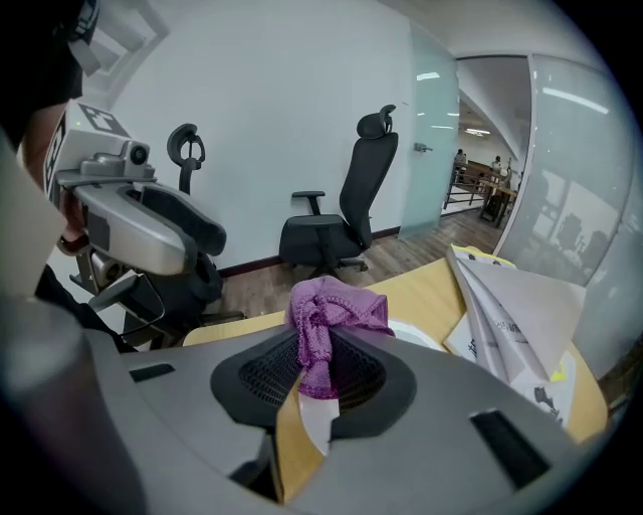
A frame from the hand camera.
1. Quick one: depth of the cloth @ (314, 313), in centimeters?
10.0 centimeters.
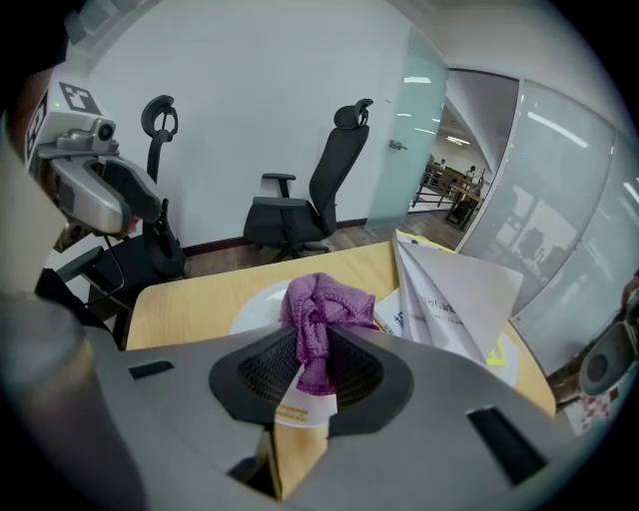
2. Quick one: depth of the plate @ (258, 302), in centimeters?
16.4 centimeters.
